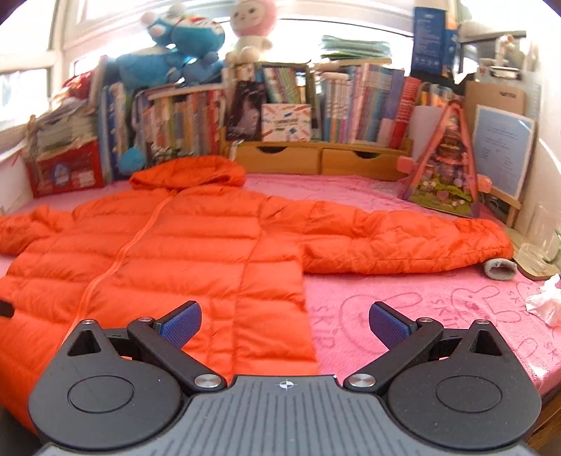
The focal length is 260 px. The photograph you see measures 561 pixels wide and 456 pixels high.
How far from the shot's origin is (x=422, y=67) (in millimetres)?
505

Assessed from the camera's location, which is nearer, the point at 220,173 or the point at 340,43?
the point at 220,173

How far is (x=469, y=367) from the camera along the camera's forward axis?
53 mm

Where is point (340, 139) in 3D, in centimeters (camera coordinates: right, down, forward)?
(13.5, -25.8, 61.8)

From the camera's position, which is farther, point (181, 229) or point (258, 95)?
point (258, 95)

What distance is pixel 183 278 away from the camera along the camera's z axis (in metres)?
0.24

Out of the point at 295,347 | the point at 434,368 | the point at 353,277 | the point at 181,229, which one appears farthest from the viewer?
the point at 181,229

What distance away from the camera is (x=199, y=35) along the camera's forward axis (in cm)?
47.1

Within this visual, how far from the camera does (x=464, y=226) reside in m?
0.37

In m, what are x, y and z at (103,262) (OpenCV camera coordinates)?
(-0.216, 0.024, 0.255)

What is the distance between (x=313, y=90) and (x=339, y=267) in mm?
512

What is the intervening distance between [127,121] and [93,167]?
0.542ft

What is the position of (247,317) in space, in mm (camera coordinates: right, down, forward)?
(-32, 61, 207)

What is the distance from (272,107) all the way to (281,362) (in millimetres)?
560

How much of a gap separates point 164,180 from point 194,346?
41.9 centimetres

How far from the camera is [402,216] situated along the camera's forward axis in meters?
0.35

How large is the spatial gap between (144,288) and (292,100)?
0.59 metres

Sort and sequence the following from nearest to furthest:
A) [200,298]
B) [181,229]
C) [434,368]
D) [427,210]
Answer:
[434,368], [200,298], [181,229], [427,210]

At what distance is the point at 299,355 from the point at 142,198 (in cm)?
38.5

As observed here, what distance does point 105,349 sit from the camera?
0.06 meters

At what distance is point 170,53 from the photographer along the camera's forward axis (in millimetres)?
510

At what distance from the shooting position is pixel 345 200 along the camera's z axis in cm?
51.3
